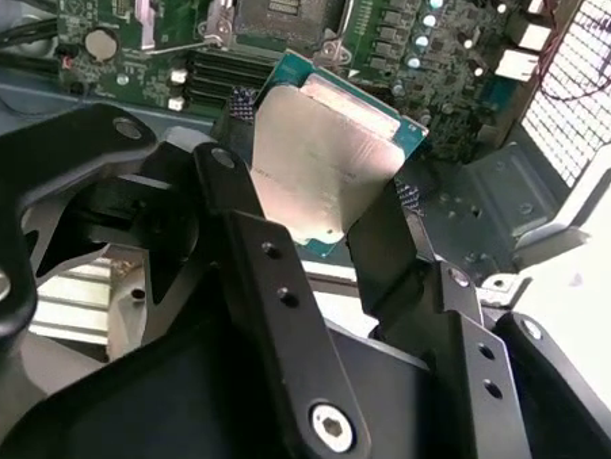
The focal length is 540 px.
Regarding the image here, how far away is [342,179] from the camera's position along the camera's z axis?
0.495 feet

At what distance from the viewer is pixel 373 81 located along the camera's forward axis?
0.37 meters

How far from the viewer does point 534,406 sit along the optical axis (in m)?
0.10

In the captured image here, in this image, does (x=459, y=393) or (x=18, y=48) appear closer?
(x=459, y=393)

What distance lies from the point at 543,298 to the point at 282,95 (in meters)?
0.21

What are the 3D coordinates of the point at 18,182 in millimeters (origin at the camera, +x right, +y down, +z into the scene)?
(-42, -7, 76)

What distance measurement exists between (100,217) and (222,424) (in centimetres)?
5.2

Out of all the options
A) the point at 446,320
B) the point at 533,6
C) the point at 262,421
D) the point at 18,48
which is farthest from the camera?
the point at 18,48

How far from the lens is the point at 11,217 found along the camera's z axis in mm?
70

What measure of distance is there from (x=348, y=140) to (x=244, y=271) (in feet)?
0.24

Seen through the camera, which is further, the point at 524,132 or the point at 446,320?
the point at 524,132

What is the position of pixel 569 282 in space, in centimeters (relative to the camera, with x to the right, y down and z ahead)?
(13.7, 2.7, 28.8)

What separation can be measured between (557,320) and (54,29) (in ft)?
1.19

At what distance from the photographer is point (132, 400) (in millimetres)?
61

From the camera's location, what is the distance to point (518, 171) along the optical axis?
0.33 m

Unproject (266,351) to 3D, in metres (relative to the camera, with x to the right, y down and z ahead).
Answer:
(-0.005, 0.015, 0.068)

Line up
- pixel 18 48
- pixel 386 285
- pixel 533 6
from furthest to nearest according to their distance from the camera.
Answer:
pixel 18 48, pixel 533 6, pixel 386 285

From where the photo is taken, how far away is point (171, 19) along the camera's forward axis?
33.7 cm

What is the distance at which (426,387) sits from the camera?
89 mm

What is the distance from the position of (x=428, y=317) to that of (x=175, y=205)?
0.181ft

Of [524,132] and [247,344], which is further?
[524,132]

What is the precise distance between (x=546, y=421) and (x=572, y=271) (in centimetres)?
20.3

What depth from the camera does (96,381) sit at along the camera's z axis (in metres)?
0.06
